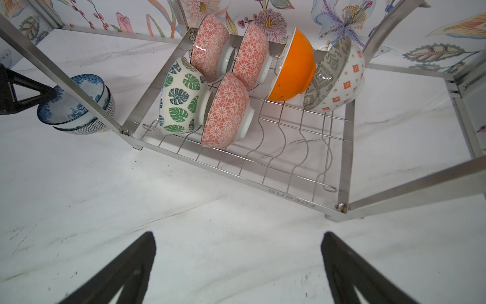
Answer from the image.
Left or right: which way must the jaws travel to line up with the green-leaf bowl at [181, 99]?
left

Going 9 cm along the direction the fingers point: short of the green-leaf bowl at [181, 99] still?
Yes.

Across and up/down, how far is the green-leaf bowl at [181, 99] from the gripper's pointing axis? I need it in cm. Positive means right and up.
(-7.9, 3.6)

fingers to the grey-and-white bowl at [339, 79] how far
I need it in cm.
24.3

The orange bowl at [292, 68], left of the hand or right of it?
right

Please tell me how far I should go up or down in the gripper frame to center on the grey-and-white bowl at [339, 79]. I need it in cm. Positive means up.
6.0

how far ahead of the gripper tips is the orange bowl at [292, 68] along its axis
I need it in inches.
8.5

